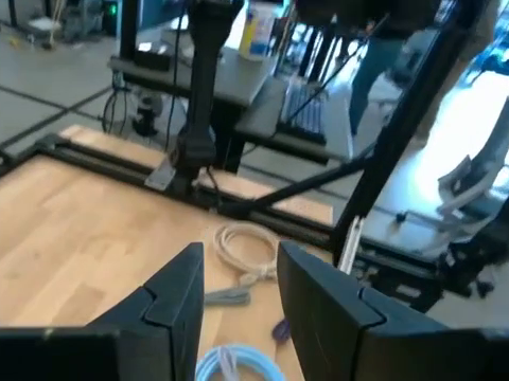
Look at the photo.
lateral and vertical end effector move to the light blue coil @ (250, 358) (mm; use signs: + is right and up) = [+51, -336]
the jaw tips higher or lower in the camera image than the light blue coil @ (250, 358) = higher
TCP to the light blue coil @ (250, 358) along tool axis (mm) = 287
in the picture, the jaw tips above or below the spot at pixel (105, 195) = below
